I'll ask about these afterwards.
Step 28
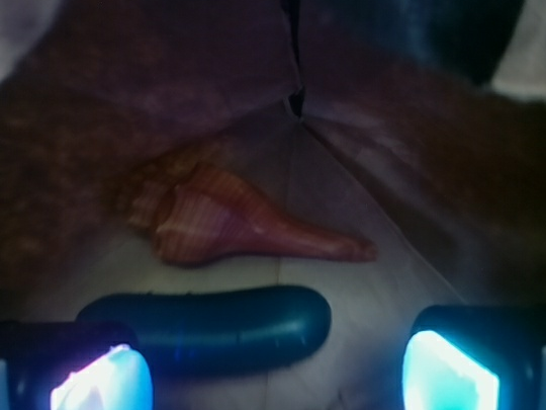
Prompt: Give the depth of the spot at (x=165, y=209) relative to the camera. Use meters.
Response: 0.096 metres.

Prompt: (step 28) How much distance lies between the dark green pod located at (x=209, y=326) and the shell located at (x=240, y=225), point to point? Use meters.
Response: 0.031 metres.

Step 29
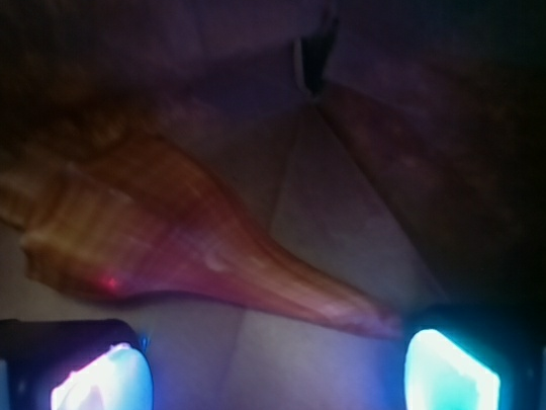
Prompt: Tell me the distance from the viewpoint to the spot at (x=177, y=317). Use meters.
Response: 0.064 metres.

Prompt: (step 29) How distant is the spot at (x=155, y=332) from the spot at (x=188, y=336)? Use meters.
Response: 0.007 metres.

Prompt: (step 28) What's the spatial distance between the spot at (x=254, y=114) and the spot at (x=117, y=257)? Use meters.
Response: 0.070 metres.

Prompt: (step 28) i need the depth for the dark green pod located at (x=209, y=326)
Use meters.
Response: 0.089 metres.

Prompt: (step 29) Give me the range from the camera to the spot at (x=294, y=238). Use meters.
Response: 0.071 metres.

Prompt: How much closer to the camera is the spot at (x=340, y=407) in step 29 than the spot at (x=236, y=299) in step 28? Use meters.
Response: 0.035 metres.

